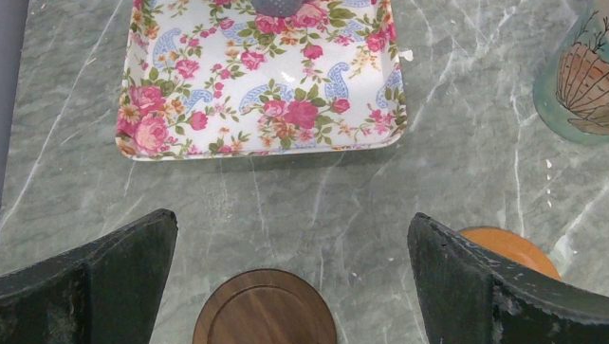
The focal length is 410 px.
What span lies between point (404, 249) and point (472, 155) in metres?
0.088

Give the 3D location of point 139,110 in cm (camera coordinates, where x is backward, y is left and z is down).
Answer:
(-32.2, 13.0, -4.9)

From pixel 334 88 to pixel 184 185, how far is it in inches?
5.35

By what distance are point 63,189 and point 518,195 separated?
332mm

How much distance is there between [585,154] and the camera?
0.297 m

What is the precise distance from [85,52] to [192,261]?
20.7 centimetres

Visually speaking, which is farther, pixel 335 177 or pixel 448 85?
pixel 448 85

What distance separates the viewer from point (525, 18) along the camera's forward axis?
0.342m

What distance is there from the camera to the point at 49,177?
0.308m

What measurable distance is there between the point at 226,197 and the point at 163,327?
0.312 ft

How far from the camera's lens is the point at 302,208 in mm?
292

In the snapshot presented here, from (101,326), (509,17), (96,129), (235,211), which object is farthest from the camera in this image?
(509,17)

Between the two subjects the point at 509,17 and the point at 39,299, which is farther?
the point at 509,17

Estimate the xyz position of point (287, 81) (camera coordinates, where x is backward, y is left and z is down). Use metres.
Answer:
(-0.325, 0.013, -0.072)

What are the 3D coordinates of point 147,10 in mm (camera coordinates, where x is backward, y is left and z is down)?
(-353, 136, -140)

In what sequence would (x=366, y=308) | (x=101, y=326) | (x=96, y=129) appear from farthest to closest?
(x=96, y=129)
(x=366, y=308)
(x=101, y=326)

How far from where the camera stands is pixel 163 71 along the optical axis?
0.334 m

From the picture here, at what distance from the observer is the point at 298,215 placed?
0.951 feet

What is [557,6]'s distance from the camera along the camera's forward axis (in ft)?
1.135

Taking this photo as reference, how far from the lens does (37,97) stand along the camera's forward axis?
334 millimetres

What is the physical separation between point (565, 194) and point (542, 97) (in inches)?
2.86

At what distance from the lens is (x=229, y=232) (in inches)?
11.31
